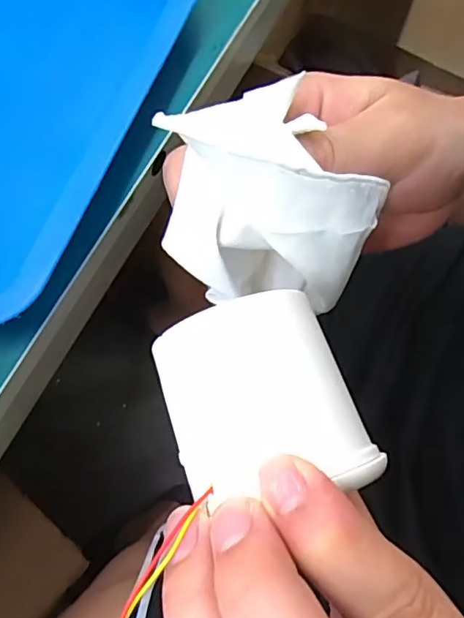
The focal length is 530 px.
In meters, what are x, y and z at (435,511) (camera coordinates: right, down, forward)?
(0.134, 0.135, 0.354)

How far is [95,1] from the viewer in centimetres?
33.6

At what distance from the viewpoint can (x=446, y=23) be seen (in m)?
0.858

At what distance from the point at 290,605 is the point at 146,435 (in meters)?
0.916

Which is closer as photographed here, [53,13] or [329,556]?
[329,556]

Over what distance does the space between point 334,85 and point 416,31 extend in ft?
2.685

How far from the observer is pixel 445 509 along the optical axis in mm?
352

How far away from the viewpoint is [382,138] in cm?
18.0

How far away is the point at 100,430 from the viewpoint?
37.07 inches

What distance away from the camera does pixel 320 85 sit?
0.633 ft

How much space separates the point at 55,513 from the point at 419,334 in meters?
0.700

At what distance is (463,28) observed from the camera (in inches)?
33.83

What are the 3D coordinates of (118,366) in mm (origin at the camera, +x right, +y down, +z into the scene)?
(-214, 110, 975)

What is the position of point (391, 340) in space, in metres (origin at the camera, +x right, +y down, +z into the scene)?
(0.121, 0.025, 0.408)

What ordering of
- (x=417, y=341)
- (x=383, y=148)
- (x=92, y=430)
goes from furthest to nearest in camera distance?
(x=92, y=430)
(x=417, y=341)
(x=383, y=148)

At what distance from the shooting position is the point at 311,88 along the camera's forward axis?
0.191 metres

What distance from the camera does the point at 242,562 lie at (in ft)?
0.353

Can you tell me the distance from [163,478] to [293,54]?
79.3 centimetres

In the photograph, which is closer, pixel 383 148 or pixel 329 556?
pixel 329 556

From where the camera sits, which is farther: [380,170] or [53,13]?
[53,13]

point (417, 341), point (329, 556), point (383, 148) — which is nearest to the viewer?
point (329, 556)

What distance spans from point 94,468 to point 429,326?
699 mm

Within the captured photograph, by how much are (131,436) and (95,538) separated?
0.184m
